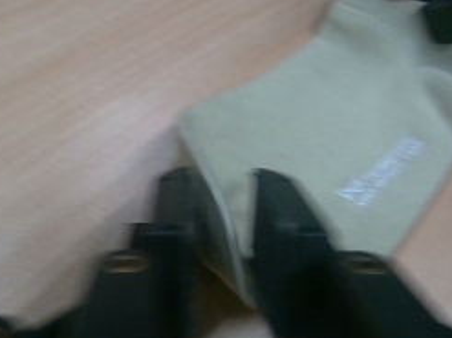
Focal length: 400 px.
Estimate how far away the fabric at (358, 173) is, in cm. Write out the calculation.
True size ≈ 8.1 cm
Endpoints: (277, 69), (405, 233)
Apparent size = sqrt((405 - 277)^2 + (233 - 69)^2) = 208 px
Distance from the camera = focal length * true size / apparent size = 400 * 8.1 / 208 = 15.6 cm
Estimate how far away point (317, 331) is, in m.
0.076
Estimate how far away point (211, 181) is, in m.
0.099
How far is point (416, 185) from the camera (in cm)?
14.8
